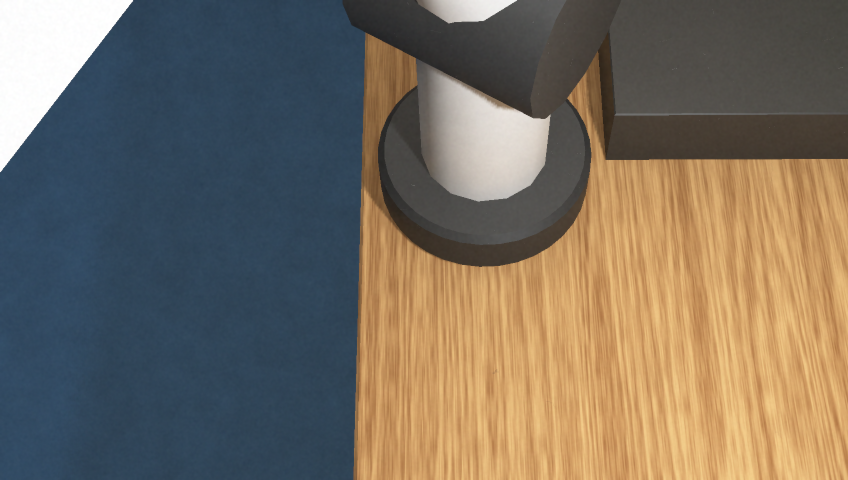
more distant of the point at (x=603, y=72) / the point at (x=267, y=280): point at (x=267, y=280)
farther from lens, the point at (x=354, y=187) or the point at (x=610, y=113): point at (x=354, y=187)
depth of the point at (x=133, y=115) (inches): 72.5
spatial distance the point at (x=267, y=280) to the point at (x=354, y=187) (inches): 7.8
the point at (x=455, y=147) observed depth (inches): 24.5
